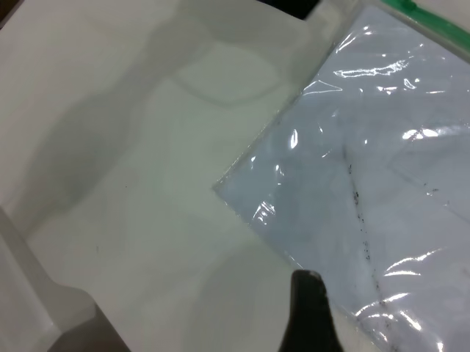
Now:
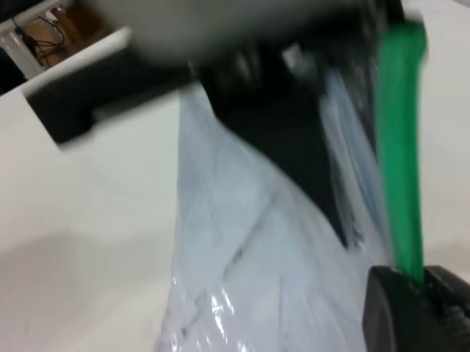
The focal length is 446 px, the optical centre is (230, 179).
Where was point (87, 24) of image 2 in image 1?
out of view
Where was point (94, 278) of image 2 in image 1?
[143, 192]
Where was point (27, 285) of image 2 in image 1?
[90, 217]
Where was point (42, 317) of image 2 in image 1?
[114, 235]
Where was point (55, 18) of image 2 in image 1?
out of view
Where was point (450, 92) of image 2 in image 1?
out of view
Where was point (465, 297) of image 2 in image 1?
on the gripper
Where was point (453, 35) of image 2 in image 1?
out of view
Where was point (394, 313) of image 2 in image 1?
on the gripper
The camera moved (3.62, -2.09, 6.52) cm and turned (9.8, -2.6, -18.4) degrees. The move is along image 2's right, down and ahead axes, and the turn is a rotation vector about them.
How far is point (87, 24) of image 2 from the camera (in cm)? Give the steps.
In image 1: out of view, so can't triangulate
Estimated depth ≈ 168.4 cm
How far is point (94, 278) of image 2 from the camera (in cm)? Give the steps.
In image 1: (143, 192)
Lens distortion: small
Corrected for the turn = (143, 192) rotated by (-9.8, 2.6, 18.4) degrees = (151, 242)
Parallax in x = 151 - 94 = 57 px
Pixels from centre = 151 - 230 = -79 px
Depth = (focal length × move right - pixels from centre × move ahead) / parallax = (446 × 3.62 - (-79) × 6.52) / 57 = (1614.52 - (-515.08)) / 57 = 2129.6 / 57 = 37.4 cm
